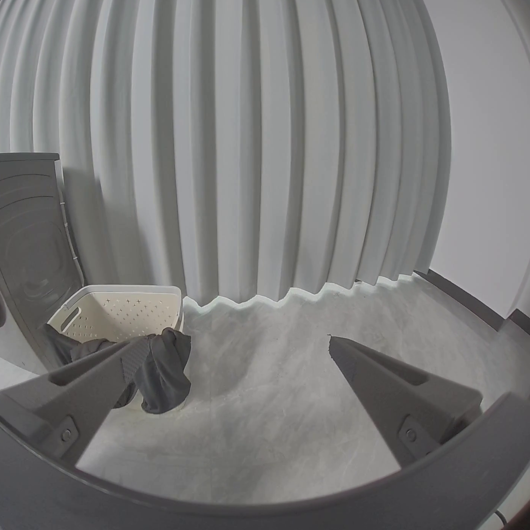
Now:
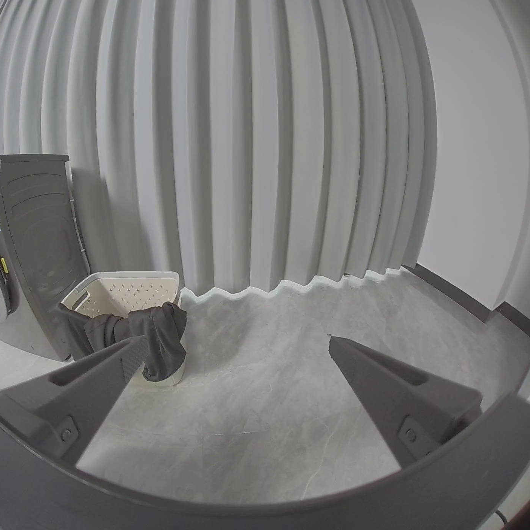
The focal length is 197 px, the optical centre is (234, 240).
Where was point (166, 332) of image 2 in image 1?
[167, 364]
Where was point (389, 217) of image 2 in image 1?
[404, 221]
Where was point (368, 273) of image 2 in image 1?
[380, 280]
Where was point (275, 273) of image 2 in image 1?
[285, 282]
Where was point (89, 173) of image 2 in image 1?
[82, 173]
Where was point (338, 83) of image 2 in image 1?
[353, 77]
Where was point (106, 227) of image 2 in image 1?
[101, 232]
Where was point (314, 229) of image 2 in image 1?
[327, 234]
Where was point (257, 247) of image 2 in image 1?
[265, 254]
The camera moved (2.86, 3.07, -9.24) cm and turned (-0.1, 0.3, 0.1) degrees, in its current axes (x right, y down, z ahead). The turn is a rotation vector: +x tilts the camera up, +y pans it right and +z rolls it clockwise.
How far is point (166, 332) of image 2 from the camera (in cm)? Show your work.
Match in image 1: (167, 364)
Lens distortion: too large to triangulate
Depth by eye ~ 45.7 cm
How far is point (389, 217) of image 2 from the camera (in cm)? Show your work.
Match in image 1: (404, 221)
Lens distortion: too large to triangulate
Depth by eye ~ 108.5 cm
